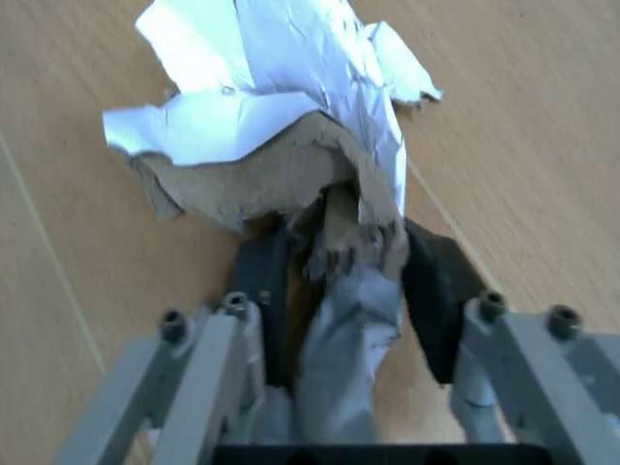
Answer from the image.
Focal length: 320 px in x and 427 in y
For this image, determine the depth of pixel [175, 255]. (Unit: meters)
It's about 0.132 meters away.
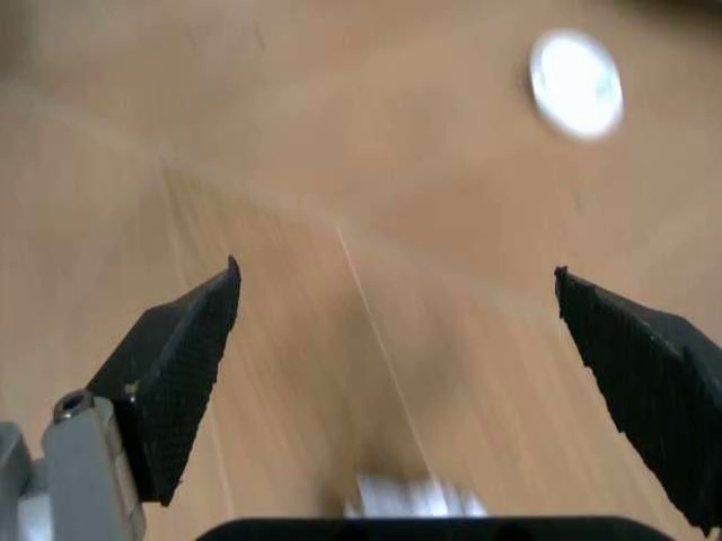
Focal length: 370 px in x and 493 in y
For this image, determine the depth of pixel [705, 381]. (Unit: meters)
It's about 0.069 meters away.
